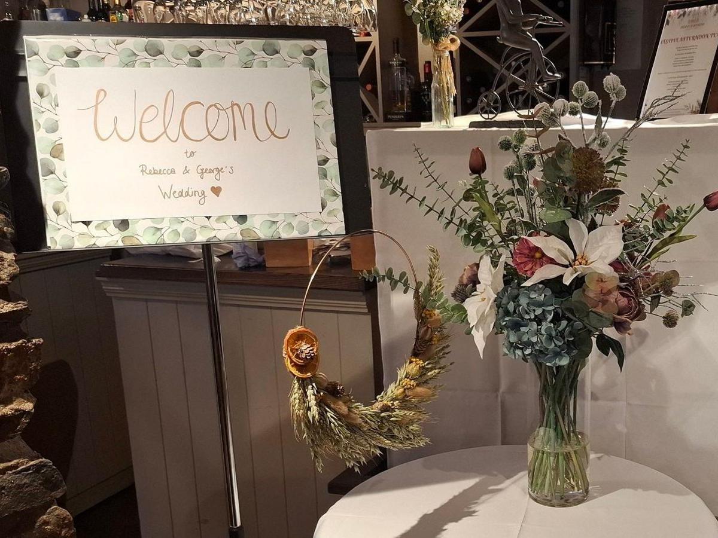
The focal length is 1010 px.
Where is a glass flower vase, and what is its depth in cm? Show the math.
Pixel: (557, 442)
Edge pixels: (557, 367), (557, 506)
Size in pixels = 506 - 367 = 139 px
Real size ~ 23.6 cm
Distance = focal length * real size / size in pixels = 1010 * 23.6 / 139 = 171.5 cm
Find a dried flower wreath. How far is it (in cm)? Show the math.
Pixel: (392, 406)
Edge pixels: (313, 459), (441, 276)
Size in pixels = sqrt((441 - 313)**2 + (459 - 276)**2) = 223 px
Real size ~ 36.7 cm
Distance = focal length * real size / size in pixels = 1010 * 36.7 / 223 = 166.2 cm
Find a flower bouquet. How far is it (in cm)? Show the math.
Pixel: (559, 262)
Edge pixels: (551, 504), (578, 82)
Size in pixels = sqrt((578 - 551)**2 + (504 - 82)**2) = 423 px
Real size ~ 66.2 cm
Distance = focal length * real size / size in pixels = 1010 * 66.2 / 423 = 158.1 cm
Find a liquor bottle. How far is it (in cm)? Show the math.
Pixel: (398, 86)
Edge pixels: (396, 37), (399, 121)
Size in pixels = sqrt((399 - 396)**2 + (121 - 37)**2) = 84 px
Real size ~ 31.9 cm
Distance = focal length * real size / size in pixels = 1010 * 31.9 / 84 = 383.6 cm
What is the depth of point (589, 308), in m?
1.528
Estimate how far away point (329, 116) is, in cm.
175.9
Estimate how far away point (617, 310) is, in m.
1.505
